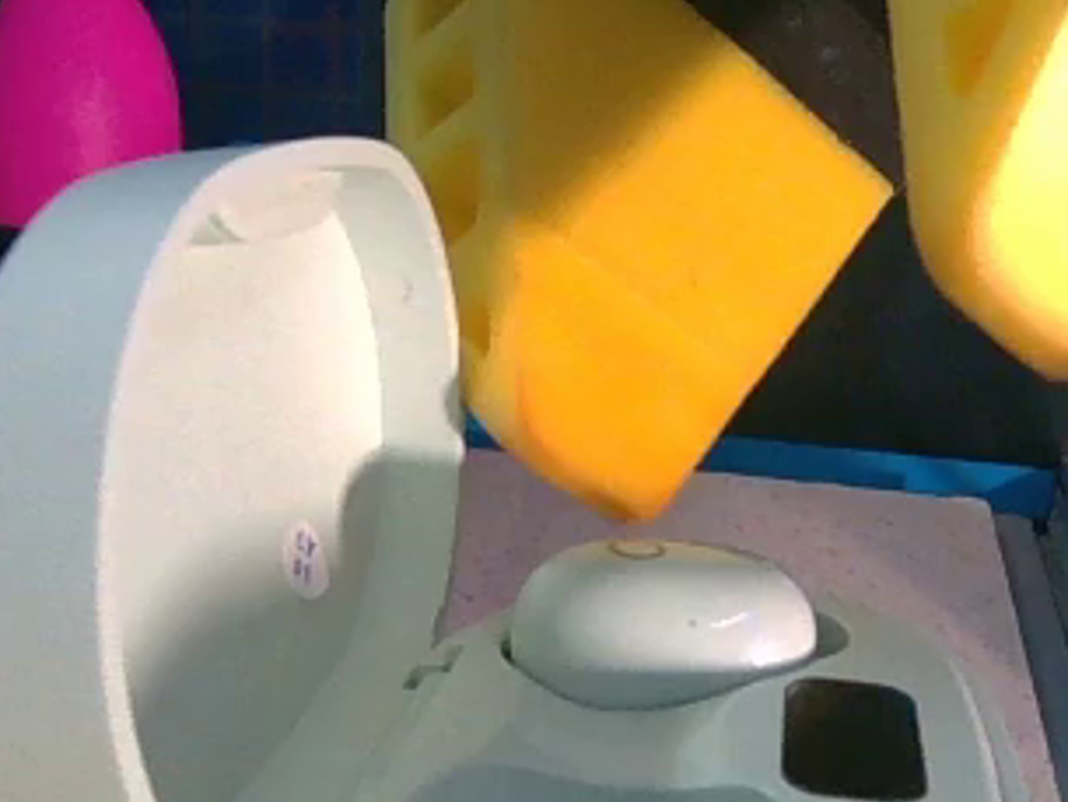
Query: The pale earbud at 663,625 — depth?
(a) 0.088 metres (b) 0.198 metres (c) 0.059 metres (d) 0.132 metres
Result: a
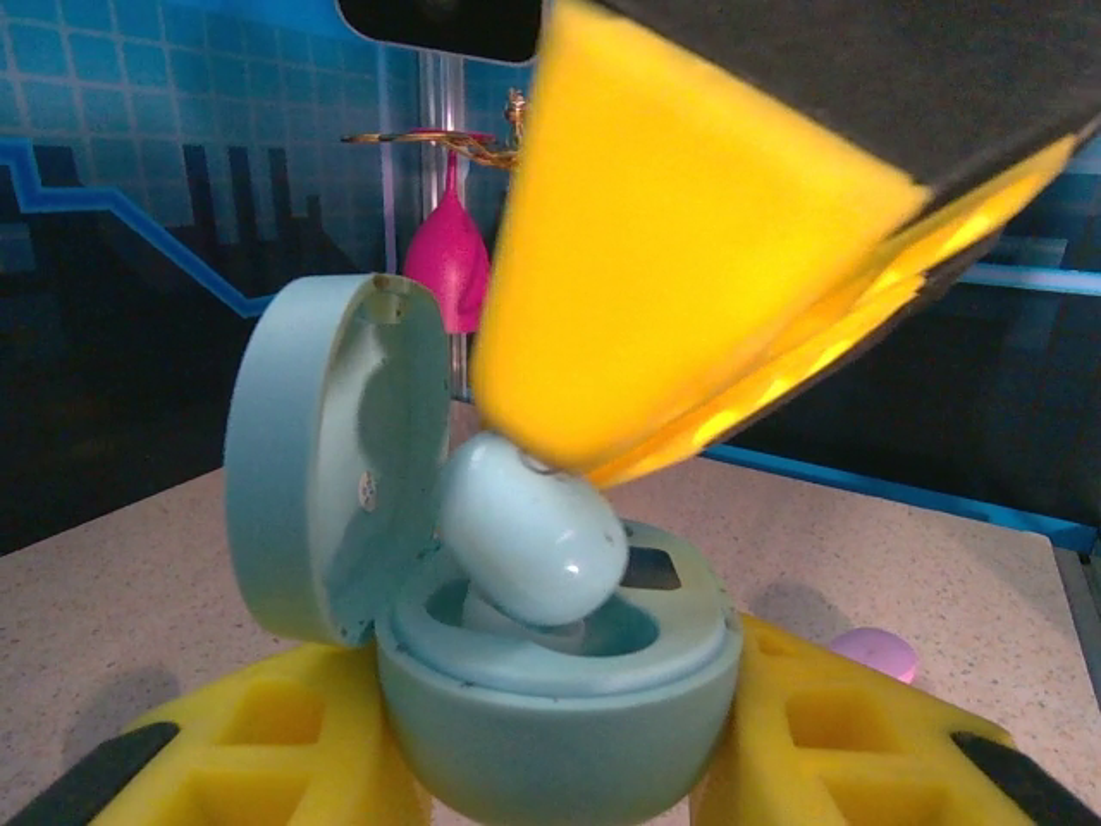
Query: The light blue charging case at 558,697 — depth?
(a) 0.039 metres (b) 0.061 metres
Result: b
